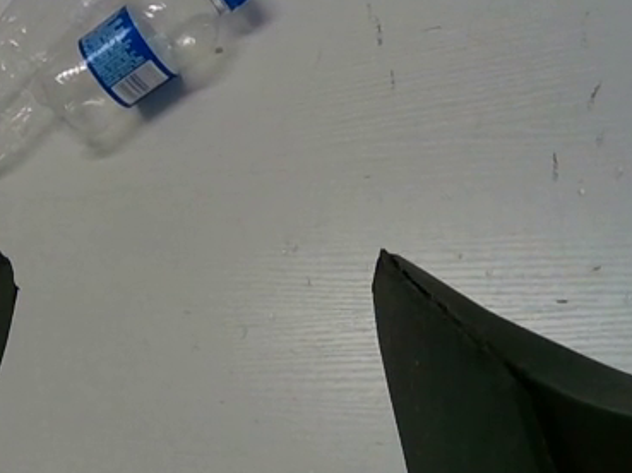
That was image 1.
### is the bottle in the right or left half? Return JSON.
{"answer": "left"}

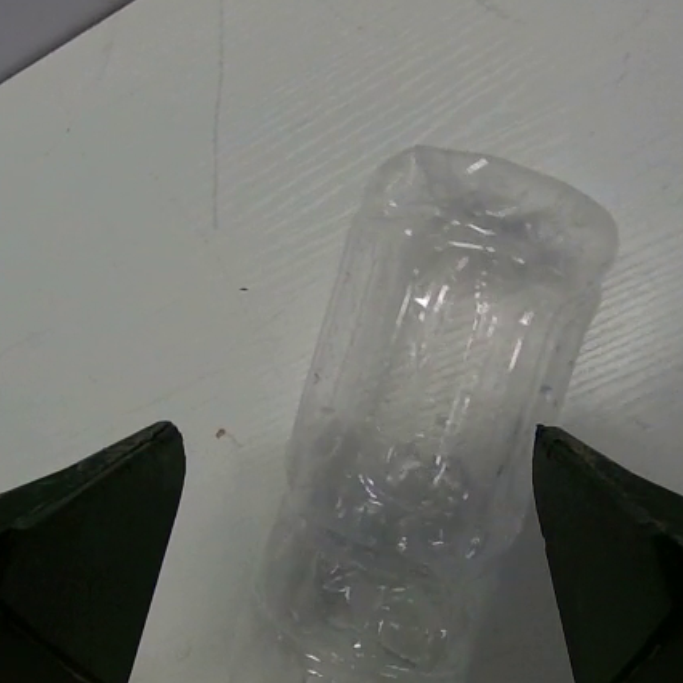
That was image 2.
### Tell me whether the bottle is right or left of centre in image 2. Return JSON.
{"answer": "right"}

